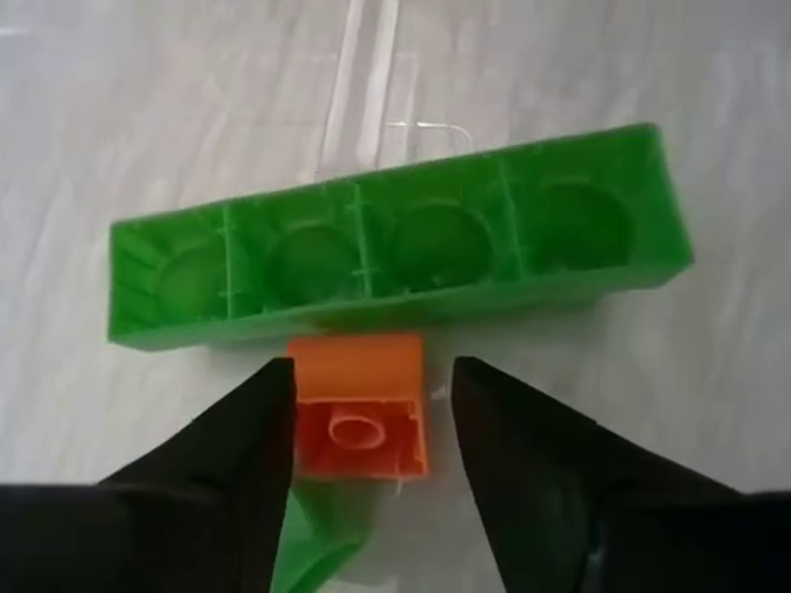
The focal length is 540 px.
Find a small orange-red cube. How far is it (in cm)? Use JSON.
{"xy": [353, 410], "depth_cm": 11.5}
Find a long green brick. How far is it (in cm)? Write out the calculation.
Position in the image: (404, 256)
Edge pixels: (109, 299), (676, 201)
Span in pixels = √((676 - 109)² + (299 - 201)²) = 575 px
Physical span ≈ 12.5 cm
Distance = focal length × physical span / span in pixels = 540 × 12.5 / 575 = 11.7 cm
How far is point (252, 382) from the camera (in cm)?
9.6
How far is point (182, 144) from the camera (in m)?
0.18
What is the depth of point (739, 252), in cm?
13.4
